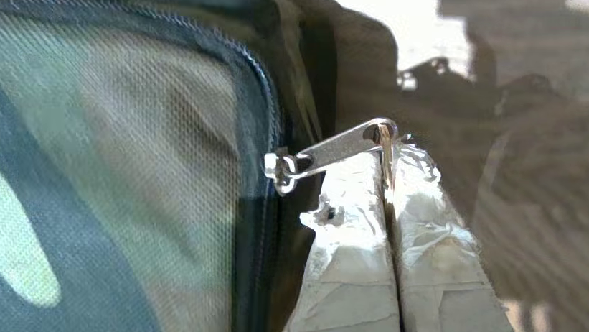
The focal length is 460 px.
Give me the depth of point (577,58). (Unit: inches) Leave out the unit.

9.8

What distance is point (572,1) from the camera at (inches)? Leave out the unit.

9.5

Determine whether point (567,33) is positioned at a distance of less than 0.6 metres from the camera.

yes

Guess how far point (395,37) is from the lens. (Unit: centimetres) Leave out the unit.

26.7

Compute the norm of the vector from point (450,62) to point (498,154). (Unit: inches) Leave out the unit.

2.5

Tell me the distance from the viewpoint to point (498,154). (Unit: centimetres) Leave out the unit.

27.4

